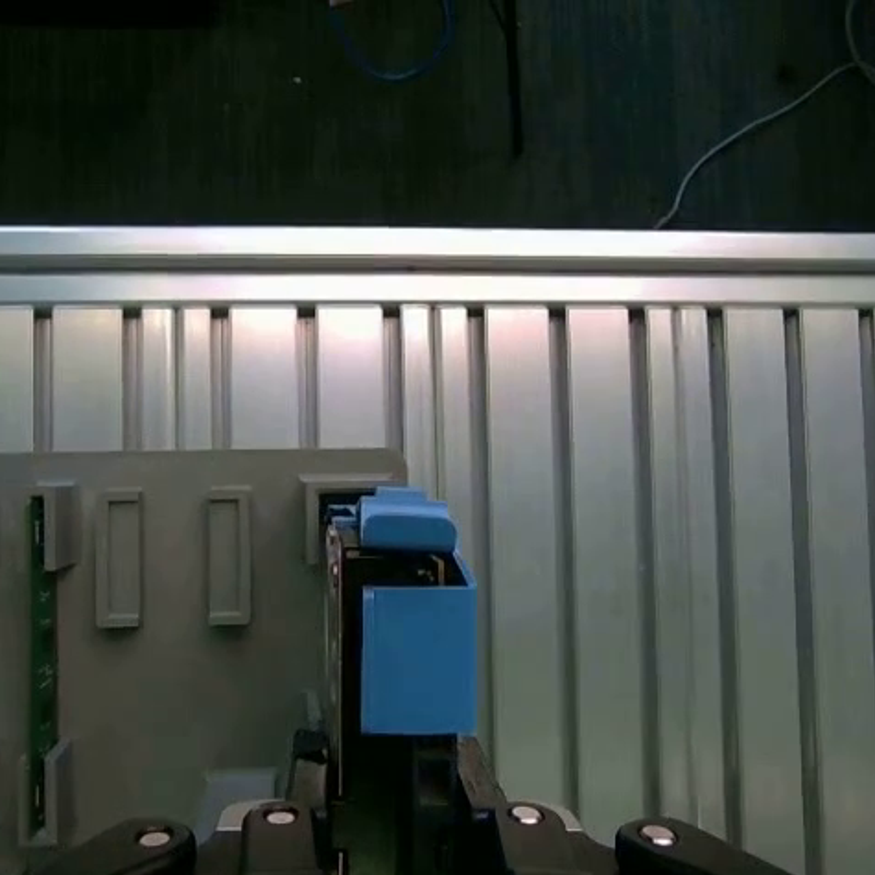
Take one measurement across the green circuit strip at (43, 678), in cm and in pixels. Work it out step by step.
Actual size ≈ 13.2 cm
Opposite edges: (43, 500), (43, 826)
Apparent size = 826 − 500 = 326 px
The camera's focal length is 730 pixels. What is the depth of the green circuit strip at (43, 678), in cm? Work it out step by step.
Distance from the camera = focal length × actual size ÷ apparent size = 730 × 13.2 ÷ 326 = 29.6 cm
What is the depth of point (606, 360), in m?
0.348
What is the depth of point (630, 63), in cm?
122.7
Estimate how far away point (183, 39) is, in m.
1.173
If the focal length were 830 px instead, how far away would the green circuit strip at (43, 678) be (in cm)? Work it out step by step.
Distance from the camera = focal length × actual size ÷ apparent size = 830 × 13.2 ÷ 326 = 33.6 cm
